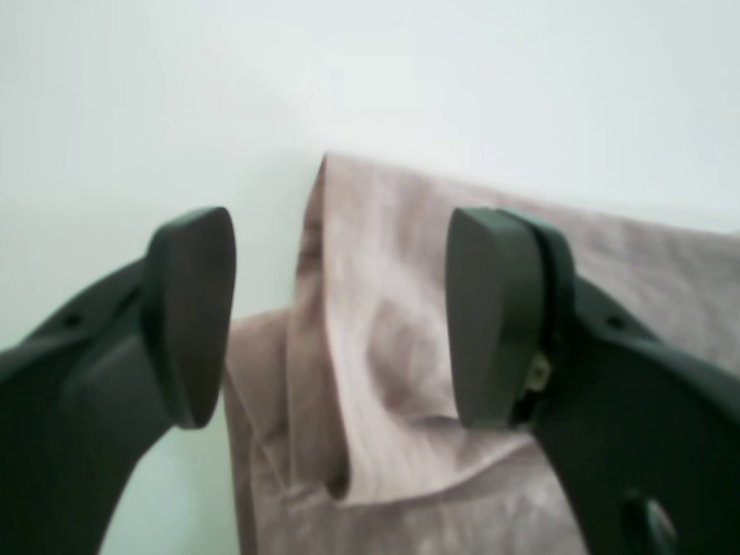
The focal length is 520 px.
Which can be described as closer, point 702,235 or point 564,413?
point 564,413

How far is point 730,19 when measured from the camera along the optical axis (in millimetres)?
180

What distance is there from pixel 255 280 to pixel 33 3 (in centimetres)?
11.2

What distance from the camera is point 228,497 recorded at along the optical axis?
180 mm

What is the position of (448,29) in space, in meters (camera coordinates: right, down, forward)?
(0.026, -0.083, 0.173)

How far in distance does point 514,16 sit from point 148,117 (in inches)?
4.99

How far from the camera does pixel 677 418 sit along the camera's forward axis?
0.065 metres

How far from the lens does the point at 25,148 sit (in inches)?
6.34

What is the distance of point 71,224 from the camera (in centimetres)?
16.6

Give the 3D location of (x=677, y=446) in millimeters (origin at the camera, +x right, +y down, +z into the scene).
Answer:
(38, 21, 65)

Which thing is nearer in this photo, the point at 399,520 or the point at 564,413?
the point at 564,413

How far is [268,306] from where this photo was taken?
17.6 centimetres

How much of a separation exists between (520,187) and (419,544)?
0.126m

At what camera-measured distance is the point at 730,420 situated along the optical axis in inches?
2.28

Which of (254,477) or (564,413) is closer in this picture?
(564,413)

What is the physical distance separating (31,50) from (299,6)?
87 millimetres

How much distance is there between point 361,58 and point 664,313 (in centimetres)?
13.3

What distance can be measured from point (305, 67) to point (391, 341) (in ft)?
0.313

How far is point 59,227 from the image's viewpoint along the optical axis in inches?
6.50

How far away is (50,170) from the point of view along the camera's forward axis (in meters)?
0.163

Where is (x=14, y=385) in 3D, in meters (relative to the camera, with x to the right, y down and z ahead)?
(-0.043, 0.013, 0.061)
